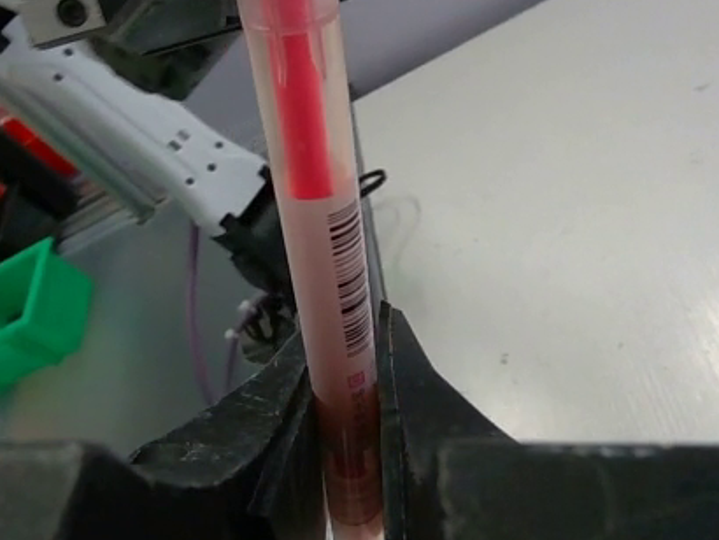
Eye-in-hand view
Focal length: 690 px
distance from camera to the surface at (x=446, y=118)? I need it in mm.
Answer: 696 millimeters
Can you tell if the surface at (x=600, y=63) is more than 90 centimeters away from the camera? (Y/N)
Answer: N
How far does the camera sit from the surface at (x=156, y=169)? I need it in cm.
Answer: 49 centimeters
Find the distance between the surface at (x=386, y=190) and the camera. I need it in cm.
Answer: 68 centimeters
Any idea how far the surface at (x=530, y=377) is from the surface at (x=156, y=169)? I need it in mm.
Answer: 303 millimeters
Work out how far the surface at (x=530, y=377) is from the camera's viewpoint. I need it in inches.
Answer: 19 inches
